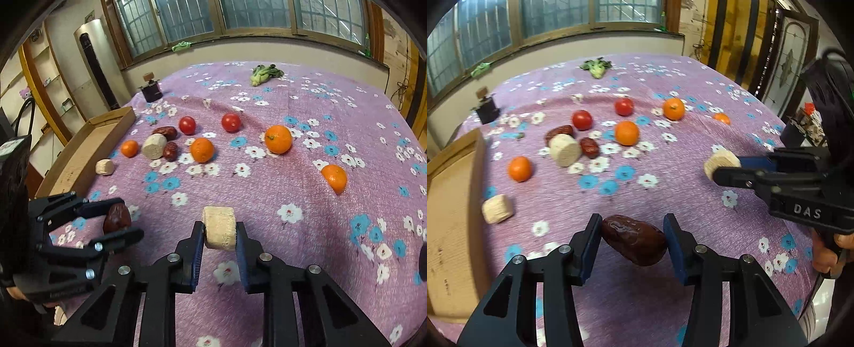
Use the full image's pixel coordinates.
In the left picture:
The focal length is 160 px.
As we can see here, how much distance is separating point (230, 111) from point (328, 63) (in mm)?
1169

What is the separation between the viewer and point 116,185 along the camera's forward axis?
0.224 metres

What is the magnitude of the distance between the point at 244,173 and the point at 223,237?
0.104 meters

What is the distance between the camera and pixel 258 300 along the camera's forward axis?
4.26 inches

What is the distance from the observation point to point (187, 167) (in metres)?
0.218

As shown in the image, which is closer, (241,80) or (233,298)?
(233,298)

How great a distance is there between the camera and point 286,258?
125 millimetres

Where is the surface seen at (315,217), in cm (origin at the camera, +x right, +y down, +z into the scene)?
(9.6, 3.3, 13.9)

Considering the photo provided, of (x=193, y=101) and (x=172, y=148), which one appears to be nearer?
(x=172, y=148)

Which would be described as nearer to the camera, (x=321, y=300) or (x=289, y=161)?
(x=321, y=300)

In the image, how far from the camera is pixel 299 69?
0.430 m

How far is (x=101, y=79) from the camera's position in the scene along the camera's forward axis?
3.969 ft

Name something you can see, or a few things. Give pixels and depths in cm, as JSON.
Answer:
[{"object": "pale chunk", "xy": [219, 229], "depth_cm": 10.5}, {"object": "cardboard box", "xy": [88, 149], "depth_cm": 32.5}]

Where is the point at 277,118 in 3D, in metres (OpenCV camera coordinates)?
(0.102, -0.112, 0.251)

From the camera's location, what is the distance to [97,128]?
39.3 centimetres

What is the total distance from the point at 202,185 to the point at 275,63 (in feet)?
2.052

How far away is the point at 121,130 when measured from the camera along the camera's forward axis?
31.4cm

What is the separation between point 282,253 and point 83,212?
0.668 ft
